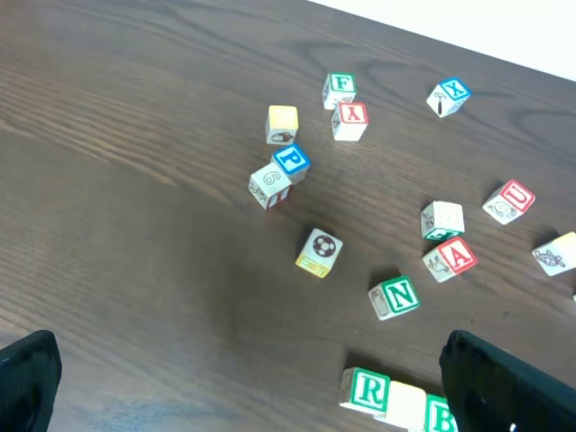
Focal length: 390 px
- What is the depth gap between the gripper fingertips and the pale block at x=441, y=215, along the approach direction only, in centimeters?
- 27 centimeters.
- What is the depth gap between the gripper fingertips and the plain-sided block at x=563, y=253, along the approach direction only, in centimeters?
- 25 centimeters.
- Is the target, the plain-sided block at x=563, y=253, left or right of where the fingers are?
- Right.
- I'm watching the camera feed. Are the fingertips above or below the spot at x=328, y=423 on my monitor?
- Above.
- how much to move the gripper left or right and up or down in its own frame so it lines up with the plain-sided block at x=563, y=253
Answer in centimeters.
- Right by 31 centimeters, down by 13 centimeters.
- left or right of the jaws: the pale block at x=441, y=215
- Right.
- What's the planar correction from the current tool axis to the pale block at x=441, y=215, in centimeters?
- Right by 19 centimeters, down by 10 centimeters.
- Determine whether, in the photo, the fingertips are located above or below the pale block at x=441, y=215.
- Below.
